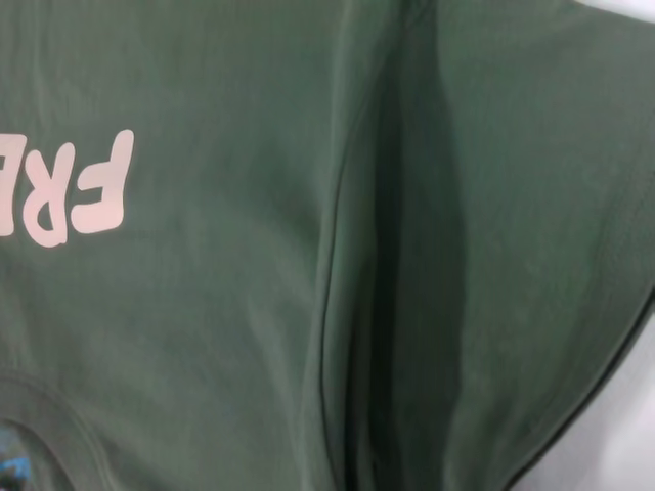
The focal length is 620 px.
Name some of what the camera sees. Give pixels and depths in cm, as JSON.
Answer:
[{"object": "shirt", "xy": [205, 255], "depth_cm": 26.0}]

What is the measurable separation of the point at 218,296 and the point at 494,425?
0.389 ft

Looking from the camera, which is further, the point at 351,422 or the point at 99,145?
the point at 99,145

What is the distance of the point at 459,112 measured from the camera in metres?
0.21

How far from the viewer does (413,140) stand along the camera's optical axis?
0.22 m

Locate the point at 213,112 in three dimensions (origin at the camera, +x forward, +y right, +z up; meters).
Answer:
(0.262, -0.051, 0.058)

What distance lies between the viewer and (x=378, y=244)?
0.22 meters

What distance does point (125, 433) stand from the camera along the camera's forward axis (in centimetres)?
27.4

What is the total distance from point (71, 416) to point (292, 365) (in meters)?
0.13

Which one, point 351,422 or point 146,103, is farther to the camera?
point 146,103

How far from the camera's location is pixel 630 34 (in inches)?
7.52

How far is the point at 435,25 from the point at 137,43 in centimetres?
14.6

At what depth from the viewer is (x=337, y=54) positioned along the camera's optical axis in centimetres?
23.3

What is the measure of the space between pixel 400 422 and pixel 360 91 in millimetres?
117

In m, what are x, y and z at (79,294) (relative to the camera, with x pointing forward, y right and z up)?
(0.292, -0.119, -0.021)

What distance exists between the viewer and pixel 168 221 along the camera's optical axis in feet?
0.88

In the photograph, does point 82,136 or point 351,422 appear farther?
point 82,136

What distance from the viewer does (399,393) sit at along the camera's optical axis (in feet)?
0.70
